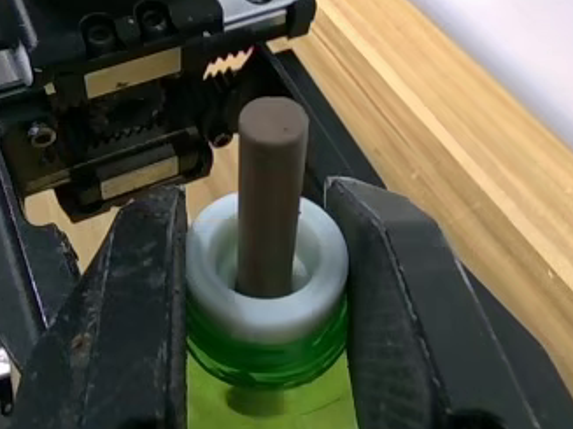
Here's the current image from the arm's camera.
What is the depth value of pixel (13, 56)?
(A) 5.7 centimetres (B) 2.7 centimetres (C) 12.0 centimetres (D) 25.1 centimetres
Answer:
(C)
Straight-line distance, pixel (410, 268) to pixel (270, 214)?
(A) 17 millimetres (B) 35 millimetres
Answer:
(A)
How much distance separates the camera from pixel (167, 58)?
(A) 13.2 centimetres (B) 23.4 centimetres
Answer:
(A)
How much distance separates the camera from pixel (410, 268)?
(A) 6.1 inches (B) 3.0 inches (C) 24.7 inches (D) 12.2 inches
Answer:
(B)
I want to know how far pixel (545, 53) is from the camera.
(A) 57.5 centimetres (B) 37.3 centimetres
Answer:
(B)
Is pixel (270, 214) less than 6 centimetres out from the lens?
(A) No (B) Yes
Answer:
(A)
